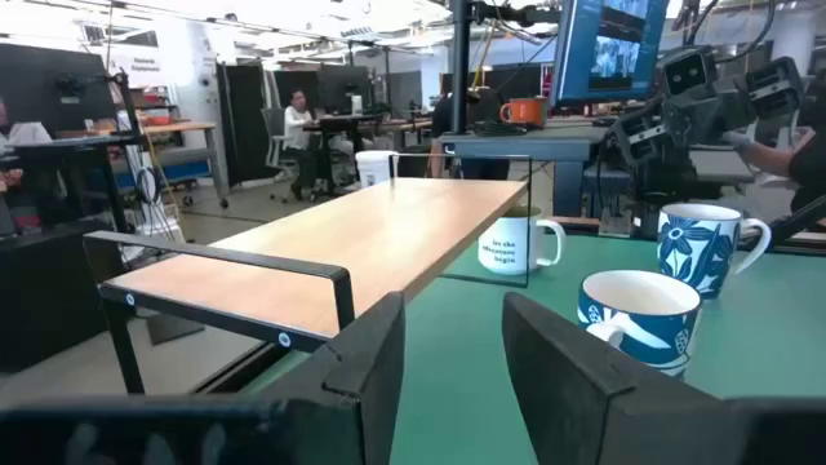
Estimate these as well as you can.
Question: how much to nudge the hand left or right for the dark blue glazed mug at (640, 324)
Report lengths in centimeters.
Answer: Should be 13.8 cm to the right.

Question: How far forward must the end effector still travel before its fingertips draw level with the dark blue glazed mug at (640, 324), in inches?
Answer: 5.6 in forward.

